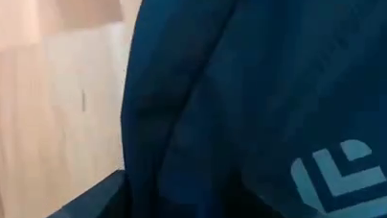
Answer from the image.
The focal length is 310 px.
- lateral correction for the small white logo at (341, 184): right
